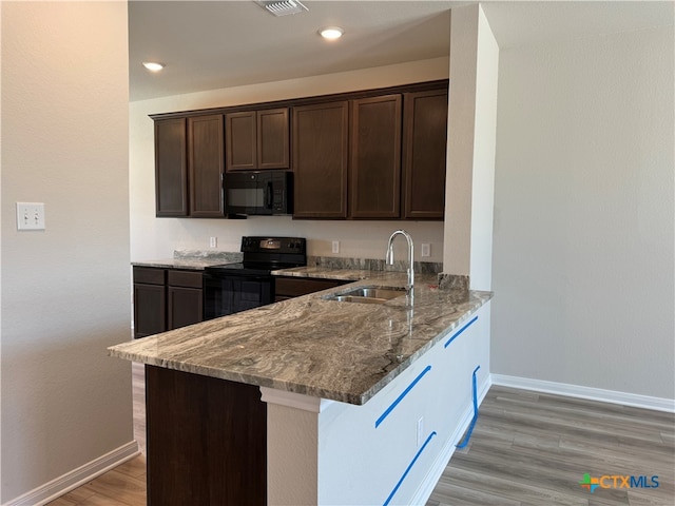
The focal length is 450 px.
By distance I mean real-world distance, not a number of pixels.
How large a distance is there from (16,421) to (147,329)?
2.63 metres

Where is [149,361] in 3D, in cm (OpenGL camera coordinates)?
(-56, -32, -135)

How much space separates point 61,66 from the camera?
82.4 inches

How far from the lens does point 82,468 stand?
7.35 feet

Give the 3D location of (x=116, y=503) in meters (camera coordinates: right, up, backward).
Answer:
(-1.01, -1.15, -2.08)

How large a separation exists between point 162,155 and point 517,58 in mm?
3394

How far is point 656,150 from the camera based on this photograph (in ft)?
10.2

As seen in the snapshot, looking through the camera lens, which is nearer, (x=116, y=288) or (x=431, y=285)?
(x=116, y=288)

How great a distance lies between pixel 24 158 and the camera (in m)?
1.97

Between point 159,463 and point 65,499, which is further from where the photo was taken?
point 65,499

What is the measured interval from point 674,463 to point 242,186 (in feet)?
12.2

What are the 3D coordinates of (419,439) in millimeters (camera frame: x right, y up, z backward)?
(360, -819, -1999)

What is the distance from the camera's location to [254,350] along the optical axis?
1.45m

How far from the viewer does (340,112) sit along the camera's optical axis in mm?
3805

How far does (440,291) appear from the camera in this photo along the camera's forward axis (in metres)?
2.84

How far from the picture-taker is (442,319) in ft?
6.46

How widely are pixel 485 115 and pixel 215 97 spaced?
9.63 feet

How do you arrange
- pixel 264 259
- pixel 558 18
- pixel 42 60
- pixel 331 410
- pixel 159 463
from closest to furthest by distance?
1. pixel 331 410
2. pixel 159 463
3. pixel 42 60
4. pixel 558 18
5. pixel 264 259

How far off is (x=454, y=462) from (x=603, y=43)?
299 centimetres

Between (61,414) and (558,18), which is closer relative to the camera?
(61,414)

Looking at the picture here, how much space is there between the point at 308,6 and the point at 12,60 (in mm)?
1649

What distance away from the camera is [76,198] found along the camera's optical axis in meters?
2.20

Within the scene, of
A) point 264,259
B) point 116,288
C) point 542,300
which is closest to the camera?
point 116,288
